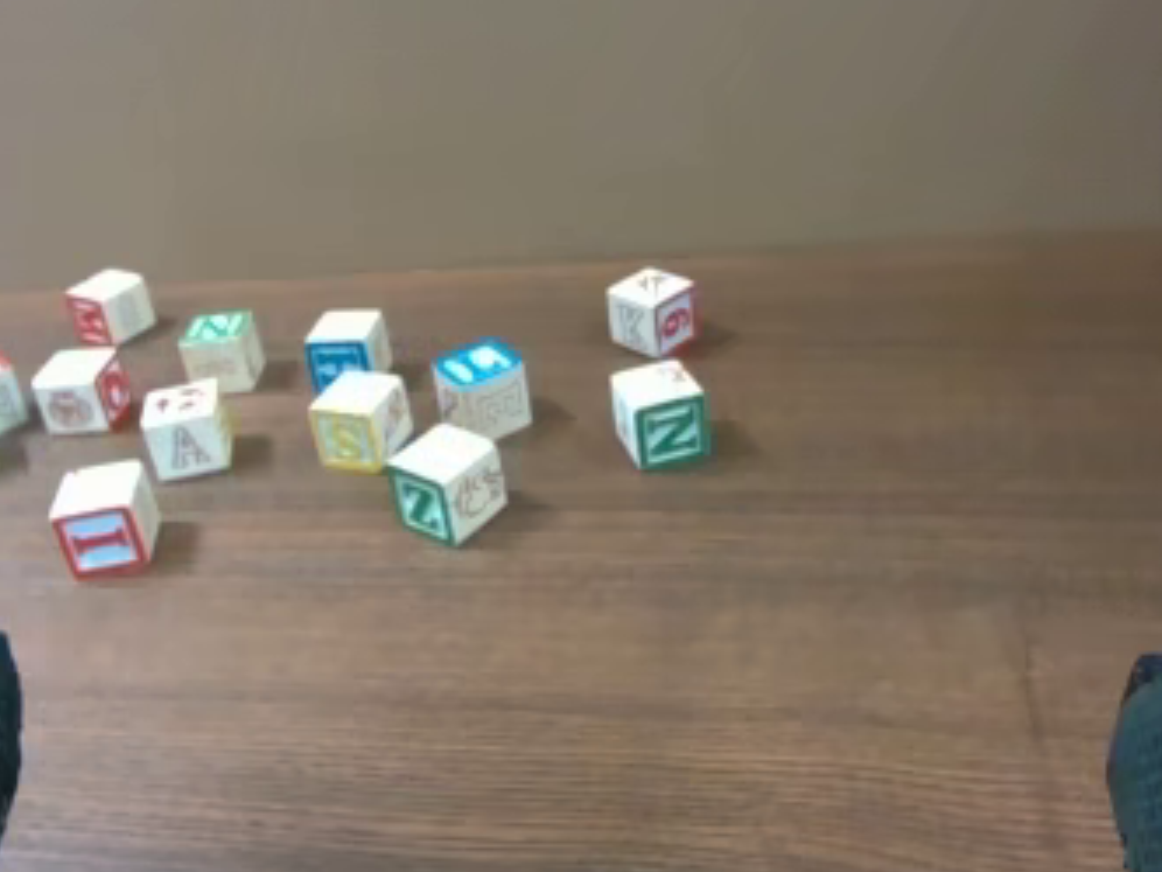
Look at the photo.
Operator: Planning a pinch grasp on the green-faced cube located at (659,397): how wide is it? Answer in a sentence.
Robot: Measured across, the green-faced cube located at (659,397) comes to 3.6 centimetres.
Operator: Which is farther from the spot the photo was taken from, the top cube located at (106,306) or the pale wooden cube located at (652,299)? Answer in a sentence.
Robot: Looking at the top cube located at (106,306) and the pale wooden cube located at (652,299), the one further back is the top cube.
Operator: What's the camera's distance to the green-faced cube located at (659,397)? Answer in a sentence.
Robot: Looking through the camera, the green-faced cube located at (659,397) is about 44.3 centimetres away.
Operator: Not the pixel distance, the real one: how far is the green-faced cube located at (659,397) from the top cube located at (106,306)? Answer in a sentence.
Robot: The direct distance between the green-faced cube located at (659,397) and the top cube located at (106,306) works out to 32.4 centimetres.
